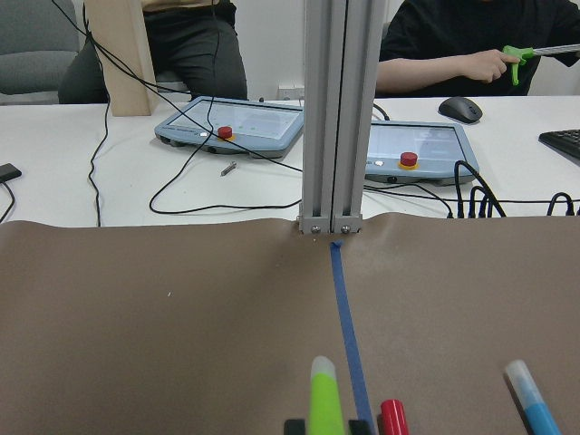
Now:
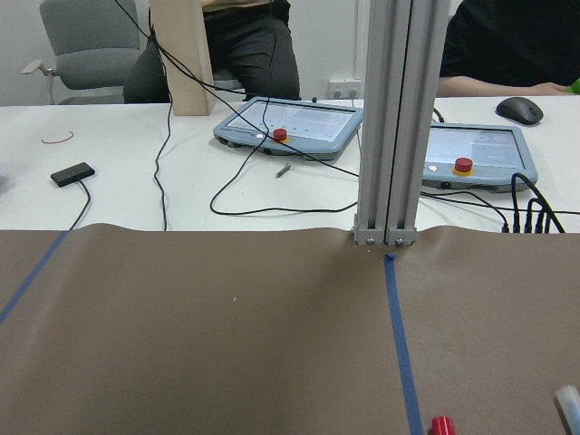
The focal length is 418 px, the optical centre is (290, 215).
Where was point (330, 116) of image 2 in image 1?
[276, 115]
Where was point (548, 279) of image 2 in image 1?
[492, 260]
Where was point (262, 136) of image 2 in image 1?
[206, 134]
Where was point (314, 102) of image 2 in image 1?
[261, 102]
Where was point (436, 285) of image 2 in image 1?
[383, 270]
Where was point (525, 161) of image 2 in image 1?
[466, 155]
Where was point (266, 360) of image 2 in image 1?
[204, 356]
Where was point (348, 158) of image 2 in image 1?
[296, 155]
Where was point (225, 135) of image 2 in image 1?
[167, 134]
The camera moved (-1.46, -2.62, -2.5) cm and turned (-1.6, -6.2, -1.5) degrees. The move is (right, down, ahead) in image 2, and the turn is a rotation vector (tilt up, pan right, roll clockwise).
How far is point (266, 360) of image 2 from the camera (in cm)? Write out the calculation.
Match in image 1: (204, 356)
Lens distortion: small
With the camera's turn undone = (204, 356) rotated by (1.6, 6.2, 1.5) degrees = (247, 339)
Parallax in y = 339 - 360 = -21 px
Pixels from centre = 339 - 215 = 124 px
Depth = (focal length * move down - pixels from centre * move ahead) / parallax = (418 * (-2.62) - 124 * (-2.5)) / (-21) = (-1095.16 - (-310)) / (-21) = -785.16 / (-21) = 37.4 cm
